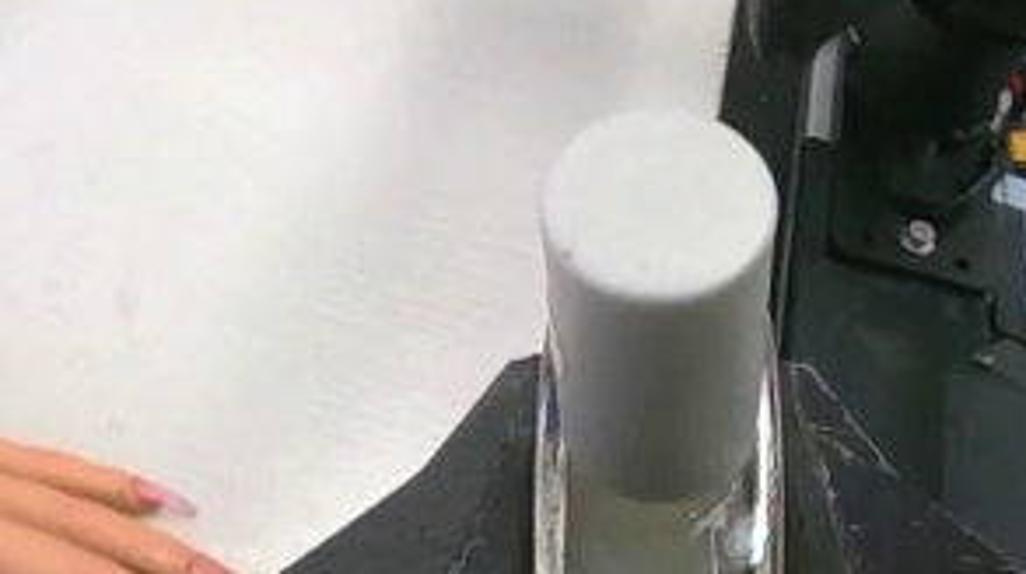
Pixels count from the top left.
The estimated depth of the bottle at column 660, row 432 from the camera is 9.8 centimetres.
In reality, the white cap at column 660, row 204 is 1.5 centimetres wide.
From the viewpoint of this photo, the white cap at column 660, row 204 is 8.8 centimetres away.
